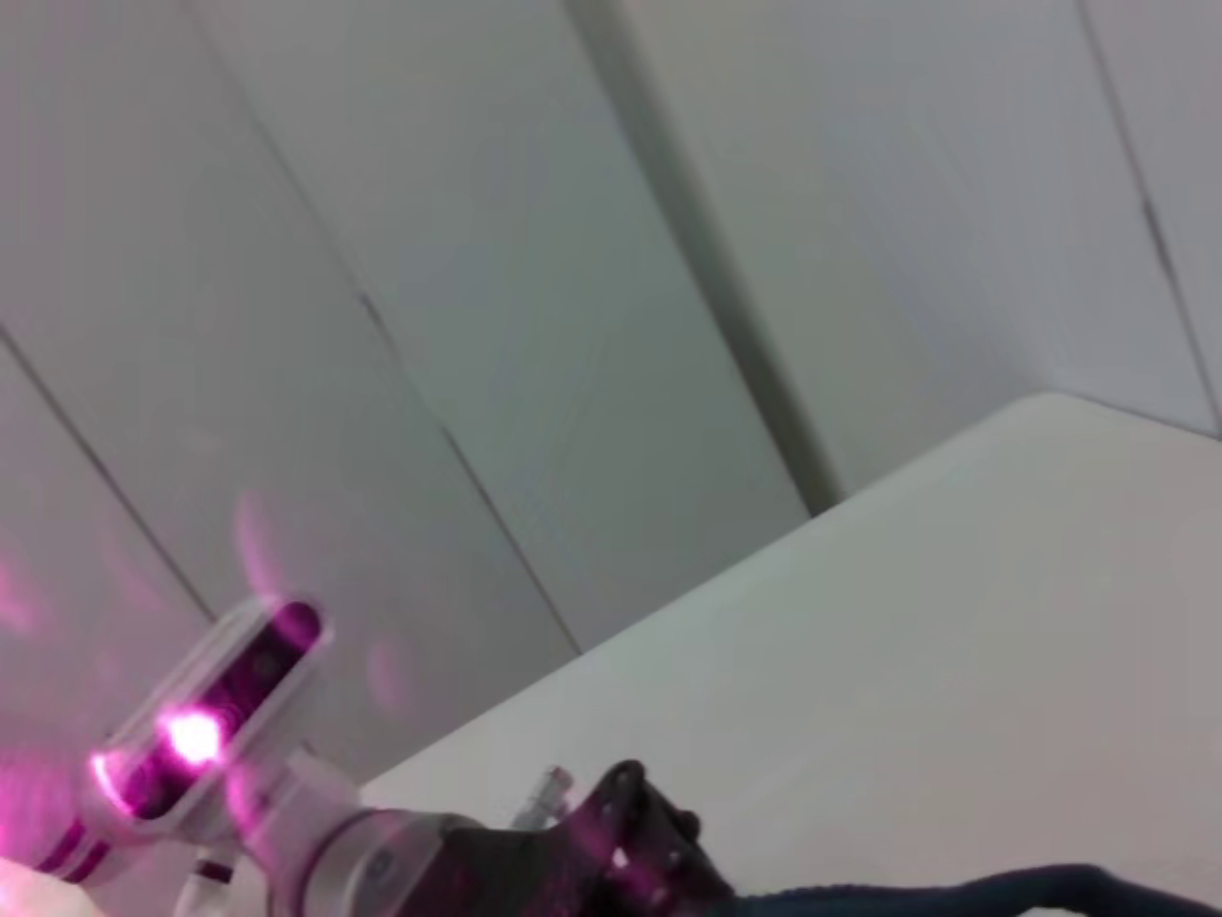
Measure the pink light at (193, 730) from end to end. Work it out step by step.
Real span ~ 1.7 cm
Edges: (193, 711), (193, 765)
Span in the image = 765 - 711 = 54 px
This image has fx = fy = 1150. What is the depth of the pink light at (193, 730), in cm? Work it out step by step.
Distance from the camera = focal length * real span / span in the image = 1150 * 1.7 / 54 = 36.2 cm
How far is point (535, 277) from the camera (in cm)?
132.8
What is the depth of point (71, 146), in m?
1.234
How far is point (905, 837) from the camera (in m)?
0.527
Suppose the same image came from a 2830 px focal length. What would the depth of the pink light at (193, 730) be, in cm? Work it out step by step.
Distance from the camera = focal length * real span / span in the image = 2830 * 1.7 / 54 = 89.1 cm
